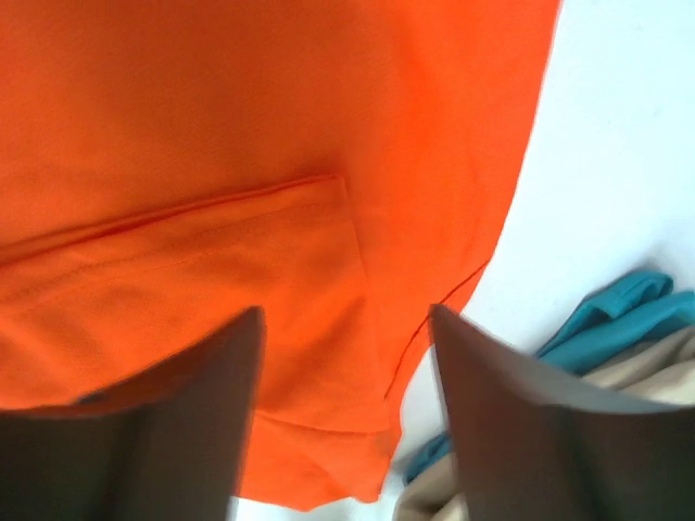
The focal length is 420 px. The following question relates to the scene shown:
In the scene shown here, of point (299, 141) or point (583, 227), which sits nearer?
point (299, 141)

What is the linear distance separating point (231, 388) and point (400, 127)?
0.374ft

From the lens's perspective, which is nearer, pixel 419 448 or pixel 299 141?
pixel 299 141

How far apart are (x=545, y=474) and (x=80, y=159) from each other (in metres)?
0.153

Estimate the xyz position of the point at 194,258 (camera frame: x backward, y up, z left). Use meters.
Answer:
(-0.171, 0.002, 0.063)

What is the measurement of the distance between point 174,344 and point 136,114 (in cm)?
10.0

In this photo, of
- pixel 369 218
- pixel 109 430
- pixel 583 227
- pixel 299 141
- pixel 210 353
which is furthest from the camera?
pixel 583 227

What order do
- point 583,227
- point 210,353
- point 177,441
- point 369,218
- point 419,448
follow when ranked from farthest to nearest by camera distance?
point 419,448, point 583,227, point 369,218, point 210,353, point 177,441

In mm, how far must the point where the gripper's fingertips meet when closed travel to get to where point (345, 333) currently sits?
65

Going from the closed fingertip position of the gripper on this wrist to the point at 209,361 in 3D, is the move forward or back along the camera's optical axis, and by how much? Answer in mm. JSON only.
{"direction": "back", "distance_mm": 54}

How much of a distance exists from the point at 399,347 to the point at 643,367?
154 millimetres

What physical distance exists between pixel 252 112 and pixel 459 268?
126 millimetres

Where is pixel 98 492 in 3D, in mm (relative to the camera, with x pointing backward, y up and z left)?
(-58, -32, 35)

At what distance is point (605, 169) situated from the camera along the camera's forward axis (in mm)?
223

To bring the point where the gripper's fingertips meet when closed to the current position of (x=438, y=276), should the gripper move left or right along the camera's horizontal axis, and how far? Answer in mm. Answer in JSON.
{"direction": "right", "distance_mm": 45}

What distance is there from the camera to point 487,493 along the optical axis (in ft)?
0.304

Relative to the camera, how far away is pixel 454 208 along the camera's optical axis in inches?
7.70

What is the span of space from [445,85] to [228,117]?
83 millimetres

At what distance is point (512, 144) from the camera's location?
0.189 meters

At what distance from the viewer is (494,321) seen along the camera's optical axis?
0.872 feet

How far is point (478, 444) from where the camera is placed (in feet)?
0.321

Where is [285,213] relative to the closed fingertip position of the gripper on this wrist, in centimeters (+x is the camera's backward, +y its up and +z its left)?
(-2.1, 3.8, 2.5)

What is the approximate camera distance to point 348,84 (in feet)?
0.489

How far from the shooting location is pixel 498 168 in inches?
7.62

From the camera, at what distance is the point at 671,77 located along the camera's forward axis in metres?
0.203

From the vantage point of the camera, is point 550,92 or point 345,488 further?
point 345,488

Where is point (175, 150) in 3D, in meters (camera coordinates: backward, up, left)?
(-0.144, 0.039, 0.060)
